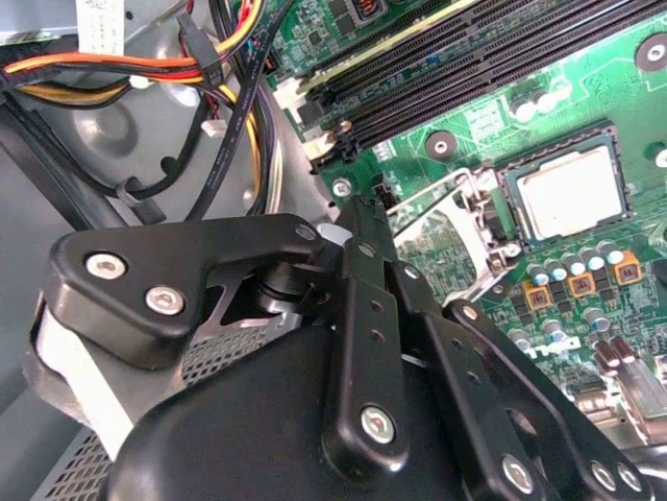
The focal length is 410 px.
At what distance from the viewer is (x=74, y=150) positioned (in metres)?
0.196

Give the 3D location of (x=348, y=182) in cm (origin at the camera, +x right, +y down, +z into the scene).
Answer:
(0.7, -2.8, 17.6)

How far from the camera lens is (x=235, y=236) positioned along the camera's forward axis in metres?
0.097

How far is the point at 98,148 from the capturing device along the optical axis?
0.637 feet

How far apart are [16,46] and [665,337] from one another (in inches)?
11.25

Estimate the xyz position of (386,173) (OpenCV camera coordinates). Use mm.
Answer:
(22, -31, 172)

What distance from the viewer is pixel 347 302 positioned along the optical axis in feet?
0.294

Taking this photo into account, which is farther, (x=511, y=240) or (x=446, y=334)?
(x=511, y=240)

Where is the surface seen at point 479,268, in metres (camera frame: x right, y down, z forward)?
(0.065, 0.009, 0.181)

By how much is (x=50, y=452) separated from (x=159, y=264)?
0.397 feet

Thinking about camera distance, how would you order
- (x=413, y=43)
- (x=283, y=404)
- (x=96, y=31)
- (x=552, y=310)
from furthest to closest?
(x=552, y=310) → (x=413, y=43) → (x=96, y=31) → (x=283, y=404)

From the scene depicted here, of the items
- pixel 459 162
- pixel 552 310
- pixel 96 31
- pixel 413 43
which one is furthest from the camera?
pixel 552 310

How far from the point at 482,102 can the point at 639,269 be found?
0.098 meters

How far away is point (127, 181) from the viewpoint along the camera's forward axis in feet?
0.650

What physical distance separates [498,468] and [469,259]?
0.131m

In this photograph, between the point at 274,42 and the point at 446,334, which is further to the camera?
the point at 274,42

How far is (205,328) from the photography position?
0.097 m

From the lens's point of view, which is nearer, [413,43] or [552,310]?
[413,43]

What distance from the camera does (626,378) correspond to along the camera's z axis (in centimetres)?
19.8

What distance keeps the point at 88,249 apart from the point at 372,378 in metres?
0.055

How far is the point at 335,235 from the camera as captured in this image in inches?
4.99

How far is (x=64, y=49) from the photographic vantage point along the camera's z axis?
0.147 metres
